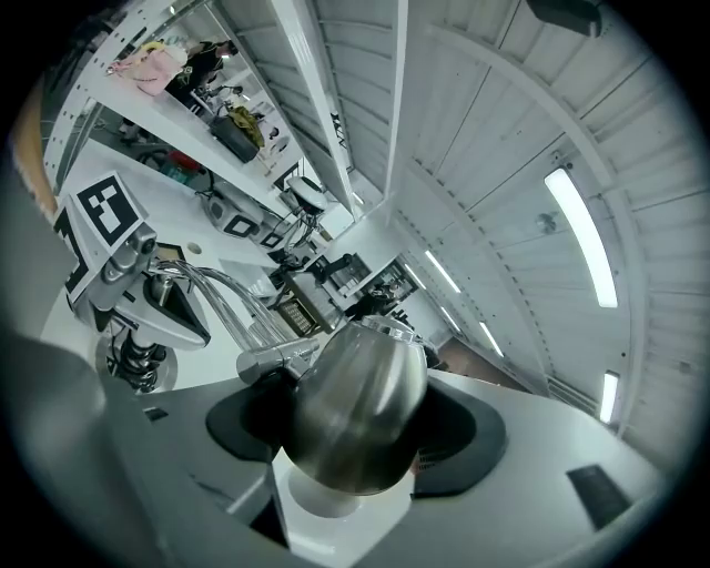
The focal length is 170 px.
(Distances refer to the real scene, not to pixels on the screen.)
> Please compute the straight-line distance between the point at (361, 227) and the point at (351, 163).
2.94m
> Please compute the straight-line distance between the point at (397, 201) and the point at (374, 263).
1.79m
> Please compute the straight-line distance between the point at (283, 231) and the point at (269, 274).
0.95m
> What's the distance from my viewpoint to the point at (351, 163)?
1.70m
